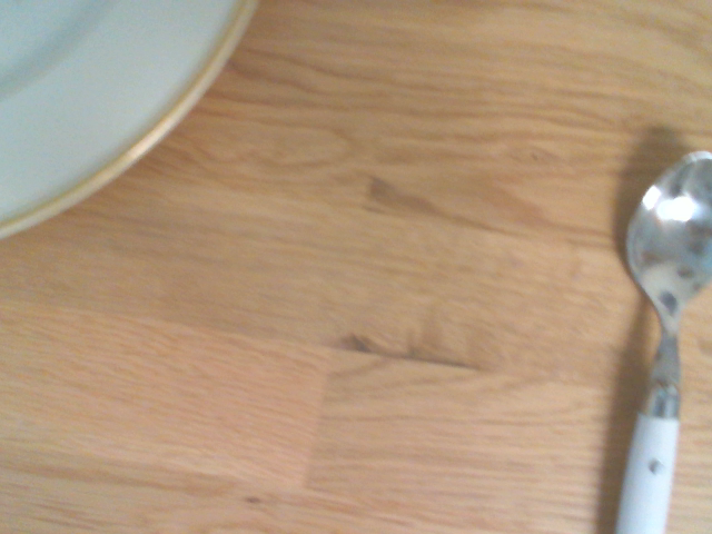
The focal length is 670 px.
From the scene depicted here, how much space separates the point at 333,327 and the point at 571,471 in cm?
9.5

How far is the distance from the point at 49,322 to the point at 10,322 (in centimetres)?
1.3

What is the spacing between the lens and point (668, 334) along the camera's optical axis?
0.749 ft

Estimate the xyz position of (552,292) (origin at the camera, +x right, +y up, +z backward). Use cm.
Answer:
(6.7, -1.1, -23.2)

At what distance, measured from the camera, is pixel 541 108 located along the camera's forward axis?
9.15 inches

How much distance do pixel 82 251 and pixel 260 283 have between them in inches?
2.39

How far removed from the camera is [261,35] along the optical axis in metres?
0.23

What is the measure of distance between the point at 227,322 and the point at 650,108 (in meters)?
0.16

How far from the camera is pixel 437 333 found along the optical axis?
0.761ft

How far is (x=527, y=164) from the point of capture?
23.2 cm

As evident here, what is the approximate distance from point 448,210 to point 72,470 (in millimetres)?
155

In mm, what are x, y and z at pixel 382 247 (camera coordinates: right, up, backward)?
(9, 5, -232)

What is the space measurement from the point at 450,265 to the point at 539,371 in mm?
47

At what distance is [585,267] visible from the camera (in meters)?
0.23

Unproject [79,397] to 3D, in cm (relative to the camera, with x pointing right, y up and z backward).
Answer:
(-9.4, -4.6, -23.0)

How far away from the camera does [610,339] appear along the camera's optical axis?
0.762ft

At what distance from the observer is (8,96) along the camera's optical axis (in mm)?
220

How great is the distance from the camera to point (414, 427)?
0.761ft
